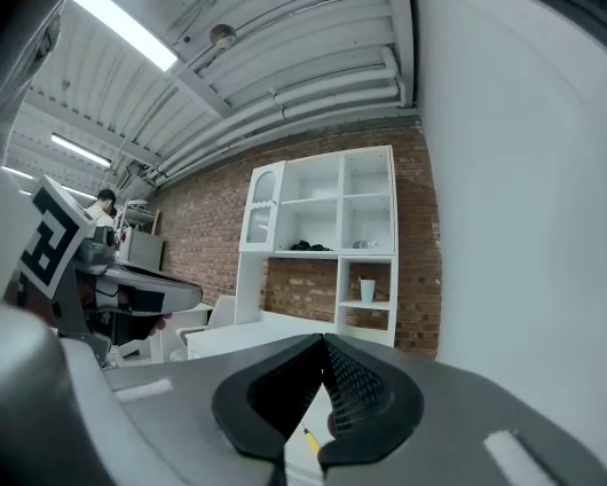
measured depth of the surface at (x=205, y=181):
2.28 meters.
line length the surface at (x=217, y=210) to the surface at (x=205, y=181):
0.67 meters.
depth reading for the surface at (x=294, y=194):
1.30 meters.
